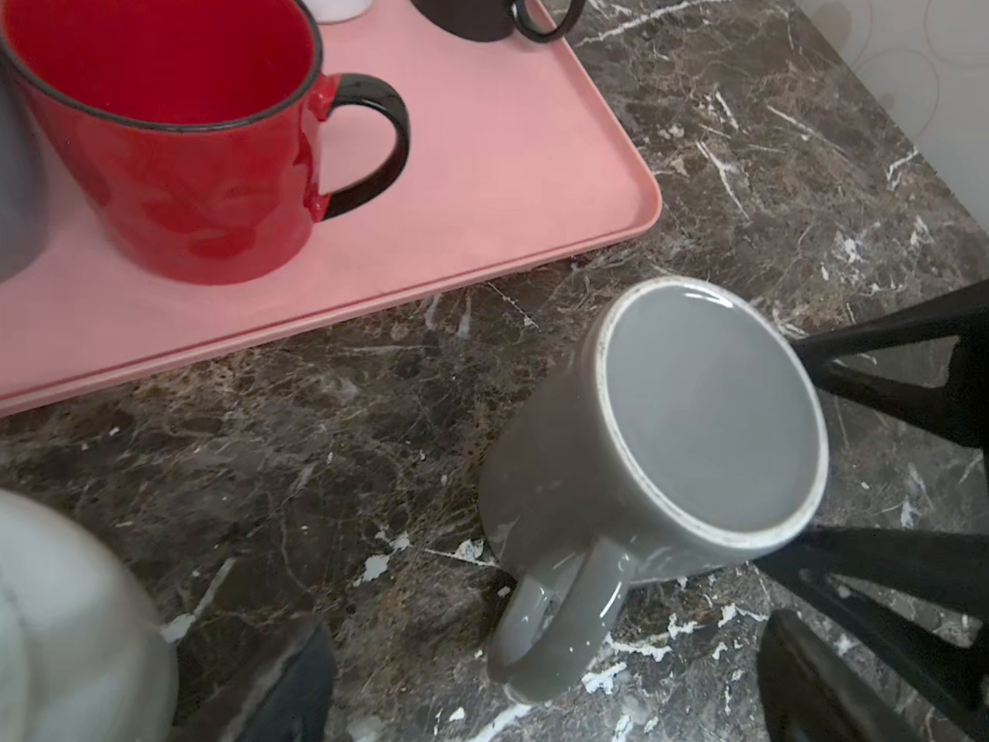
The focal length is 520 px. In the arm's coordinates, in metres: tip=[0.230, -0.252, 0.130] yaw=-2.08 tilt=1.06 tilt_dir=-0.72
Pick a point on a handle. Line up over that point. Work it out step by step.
Handle: at (586, 607)
Where the gripper would land: (426, 665)
Offset right in the picture ≈ 0.025 m
Offset up in the picture ≈ 0.011 m
Picture right, in the arm's axes = (cos(yaw), sin(yaw)) = (cos(-2.08), sin(-2.08)) = (-0.487, -0.873)
Picture up, in the arm's axes = (-sin(yaw), cos(yaw)) = (0.873, -0.487)
Move = offset right × picture right + offset up × picture up = 0.025 × (-0.487, -0.873) + 0.011 × (0.873, -0.487) = (-0.003, -0.027) m
Target = tip + move = (0.230, -0.252) + (-0.003, -0.027) = (0.227, -0.279) m
Distance to move = √((-0.003)² + (-0.027)²) = 0.027 m
Already lined up (within 0.02 m)? 0.027 ≥ 0.02, so no
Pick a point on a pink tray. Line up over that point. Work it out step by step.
Pink tray: at (524, 186)
Where the gripper would land: (426, 665)
Offset right in the picture ≈ 0.030 m
Offset up in the picture ≈ 0.231 m
Picture right, in the arm's axes = (cos(yaw), sin(yaw)) = (cos(-2.08), sin(-2.08)) = (-0.487, -0.873)
Picture up, in the arm's axes = (-sin(yaw), cos(yaw)) = (0.873, -0.487)
Move = offset right × picture right + offset up × picture up = 0.030 × (-0.487, -0.873) + 0.231 × (0.873, -0.487) = (0.187, -0.139) m
Target = tip + move = (0.230, -0.252) + (0.187, -0.139) = (0.417, -0.391) m
Distance to move = √(0.187² + (-0.139)²) = 0.233 m
Already lined up (within 0.02 m)? 0.233 ≥ 0.02, so no
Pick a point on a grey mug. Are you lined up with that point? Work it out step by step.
Grey mug: at (612, 461)
Where the gripper would land: (426, 665)
Offset right in the picture ≈ 0.021 m
Offset up in the picture ≈ 0.037 m
Picture right, in the arm's axes = (cos(yaw), sin(yaw)) = (cos(-2.08), sin(-2.08)) = (-0.487, -0.873)
Picture up, in the arm's axes = (-sin(yaw), cos(yaw)) = (0.873, -0.487)
Move = offset right × picture right + offset up × picture up = 0.021 × (-0.487, -0.873) + 0.037 × (0.873, -0.487) = (0.022, -0.036) m
Target = tip + move = (0.230, -0.252) + (0.022, -0.036) = (0.252, -0.288) m
Distance to move = √(0.022² + (-0.036)²) = 0.042 m
Lined up (within 0.02 m)? 0.042 ≥ 0.02, so no
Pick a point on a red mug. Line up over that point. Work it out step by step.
Red mug: at (156, 44)
Where the gripper would land: (426, 665)
Offset right in the picture ≈ -0.134 m
Offset up in the picture ≈ 0.187 m
Picture right, in the arm's axes = (cos(yaw), sin(yaw)) = (cos(-2.08), sin(-2.08)) = (-0.487, -0.873)
Picture up, in the arm's axes = (-sin(yaw), cos(yaw)) = (0.873, -0.487)
Move = offset right × picture right + offset up × picture up = -0.134 × (-0.487, -0.873) + 0.187 × (0.873, -0.487) = (0.229, 0.026) m
Target = tip + move = (0.230, -0.252) + (0.229, 0.026) = (0.459, -0.226) m
Distance to move = √(0.229² + 0.026²) = 0.230 m
Already lined up (within 0.02 m)? 0.230 ≥ 0.02, so no
